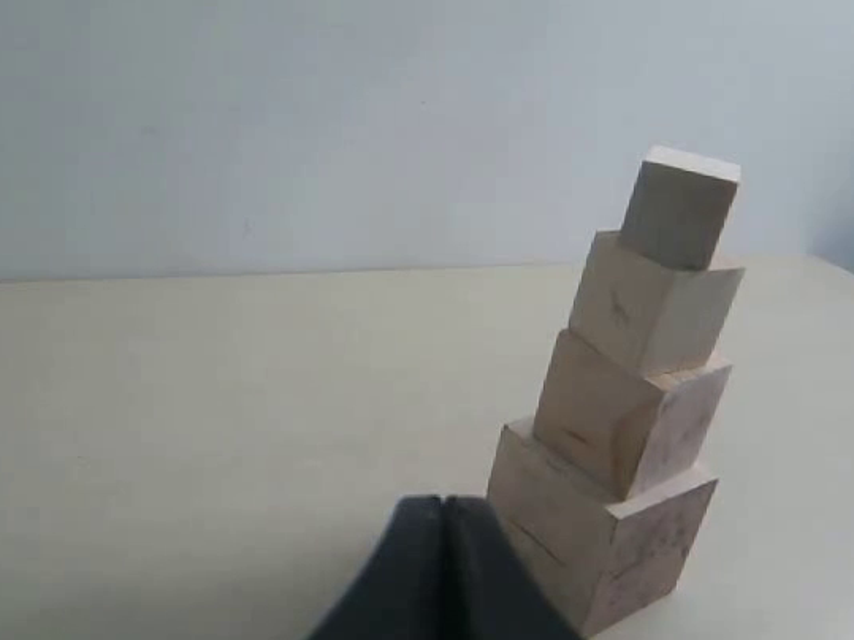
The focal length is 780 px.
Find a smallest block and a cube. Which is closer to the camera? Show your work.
Smallest block: at (683, 197), depth ≈ 31.8 cm
Cube: at (629, 428), depth ≈ 35.4 cm
Depths: 31.8 < 35.4
Closer to the camera: smallest block
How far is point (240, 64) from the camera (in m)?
0.641
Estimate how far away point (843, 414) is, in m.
0.654
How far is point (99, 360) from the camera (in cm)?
55.1
